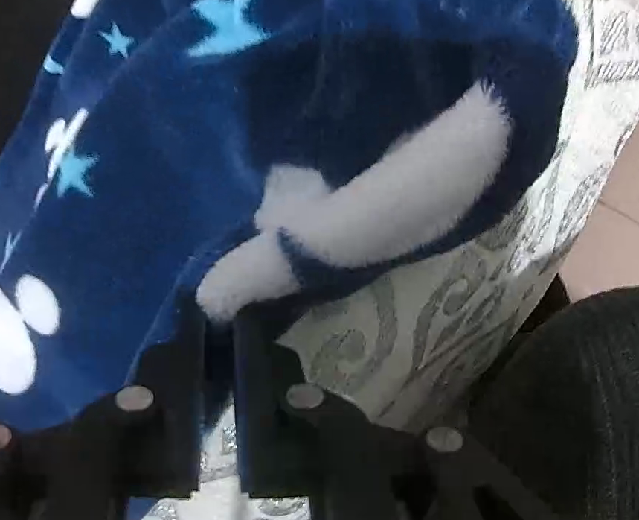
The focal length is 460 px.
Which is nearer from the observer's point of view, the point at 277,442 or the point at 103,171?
the point at 277,442

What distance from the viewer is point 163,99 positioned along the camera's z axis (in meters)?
0.149

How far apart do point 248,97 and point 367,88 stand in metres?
0.041

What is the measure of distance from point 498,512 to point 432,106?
0.099 meters

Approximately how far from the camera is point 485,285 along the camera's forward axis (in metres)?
0.153

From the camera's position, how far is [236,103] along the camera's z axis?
0.463ft

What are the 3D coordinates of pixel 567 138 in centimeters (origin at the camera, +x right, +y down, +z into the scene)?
(9.1, -3.9, 14.1)

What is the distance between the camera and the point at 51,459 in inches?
2.52

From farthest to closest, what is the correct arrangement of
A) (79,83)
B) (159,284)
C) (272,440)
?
(79,83), (159,284), (272,440)

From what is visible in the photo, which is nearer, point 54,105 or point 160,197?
point 160,197

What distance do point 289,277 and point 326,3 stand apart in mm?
87

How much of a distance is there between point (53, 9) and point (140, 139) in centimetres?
26.8

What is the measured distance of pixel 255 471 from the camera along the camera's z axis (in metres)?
0.071

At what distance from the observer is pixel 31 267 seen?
0.604 ft

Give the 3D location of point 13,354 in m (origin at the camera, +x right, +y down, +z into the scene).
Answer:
(-0.155, 0.055, 0.195)

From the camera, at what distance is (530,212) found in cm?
14.7

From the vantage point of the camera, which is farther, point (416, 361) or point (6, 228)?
point (6, 228)

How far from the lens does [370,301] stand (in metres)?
0.144

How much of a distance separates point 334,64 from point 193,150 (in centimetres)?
5.7

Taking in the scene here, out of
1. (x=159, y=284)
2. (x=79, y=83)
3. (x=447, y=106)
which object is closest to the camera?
(x=447, y=106)

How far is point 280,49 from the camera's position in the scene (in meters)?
0.135

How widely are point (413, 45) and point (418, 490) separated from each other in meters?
0.112

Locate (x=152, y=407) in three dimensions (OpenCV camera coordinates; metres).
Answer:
(-0.029, 0.028, 0.076)
